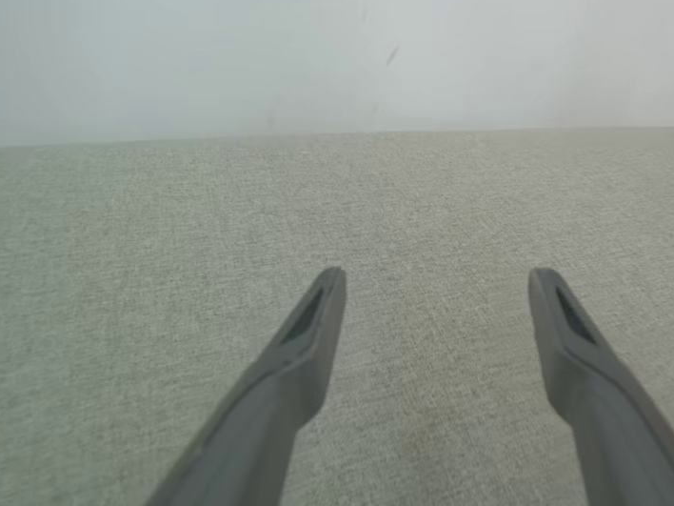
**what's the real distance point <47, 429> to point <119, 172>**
150 mm

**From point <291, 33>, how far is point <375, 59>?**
85 mm

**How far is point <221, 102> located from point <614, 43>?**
466 mm

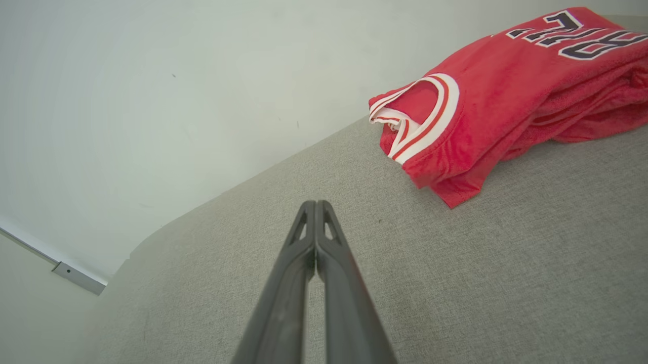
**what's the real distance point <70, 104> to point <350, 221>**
782 mm

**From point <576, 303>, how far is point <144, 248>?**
674 mm

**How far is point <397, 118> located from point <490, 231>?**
142 mm

